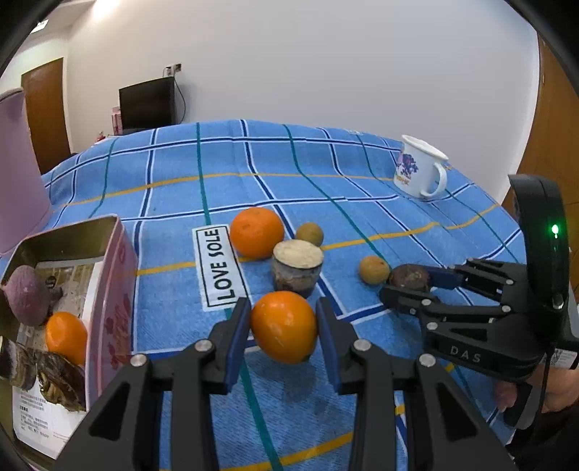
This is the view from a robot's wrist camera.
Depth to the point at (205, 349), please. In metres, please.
0.073

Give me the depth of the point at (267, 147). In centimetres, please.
33.9

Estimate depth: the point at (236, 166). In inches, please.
12.5

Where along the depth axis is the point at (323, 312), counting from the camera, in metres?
0.104

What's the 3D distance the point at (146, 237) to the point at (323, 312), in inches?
7.2

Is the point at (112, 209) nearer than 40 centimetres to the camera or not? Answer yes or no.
yes

